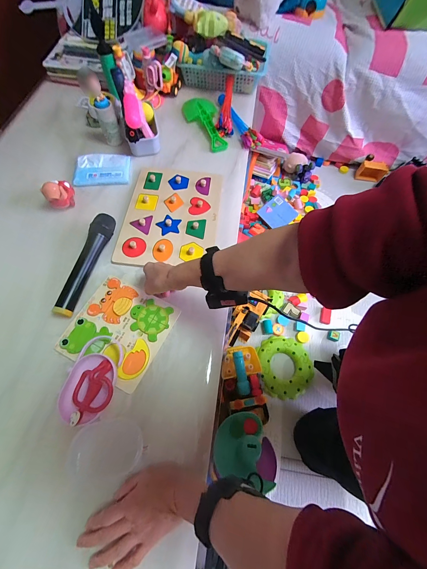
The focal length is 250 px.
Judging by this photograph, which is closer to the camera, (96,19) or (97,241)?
(97,241)

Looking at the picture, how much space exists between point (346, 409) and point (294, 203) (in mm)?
956

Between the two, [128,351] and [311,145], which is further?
[311,145]

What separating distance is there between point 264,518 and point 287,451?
53.2cm

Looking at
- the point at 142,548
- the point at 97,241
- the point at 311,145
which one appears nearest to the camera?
the point at 142,548

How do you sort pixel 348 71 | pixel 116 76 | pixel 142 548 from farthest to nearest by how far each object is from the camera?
1. pixel 348 71
2. pixel 116 76
3. pixel 142 548

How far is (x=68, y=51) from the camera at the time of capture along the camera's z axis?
78.1 cm

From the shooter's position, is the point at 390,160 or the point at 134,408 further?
the point at 390,160

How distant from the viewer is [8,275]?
53.2 cm

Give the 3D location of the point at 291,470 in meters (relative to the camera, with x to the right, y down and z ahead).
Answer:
(0.215, 0.514, 0.679)

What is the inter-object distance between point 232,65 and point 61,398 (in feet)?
3.055

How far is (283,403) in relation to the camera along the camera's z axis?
73.9cm

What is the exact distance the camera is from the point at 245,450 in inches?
21.16

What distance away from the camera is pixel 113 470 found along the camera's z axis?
0.372 metres

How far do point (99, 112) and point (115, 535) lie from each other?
2.779 feet

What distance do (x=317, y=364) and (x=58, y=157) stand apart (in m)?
0.826

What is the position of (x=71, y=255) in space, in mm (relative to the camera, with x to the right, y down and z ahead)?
(-324, -66, 561)

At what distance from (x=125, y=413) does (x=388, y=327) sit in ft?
1.312

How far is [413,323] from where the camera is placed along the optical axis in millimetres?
181

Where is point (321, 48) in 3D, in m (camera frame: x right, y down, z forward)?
(0.367, -0.799, 0.832)

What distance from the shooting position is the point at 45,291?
20.52 inches

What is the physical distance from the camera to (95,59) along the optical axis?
0.768 meters

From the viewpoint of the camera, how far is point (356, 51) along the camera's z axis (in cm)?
85.1
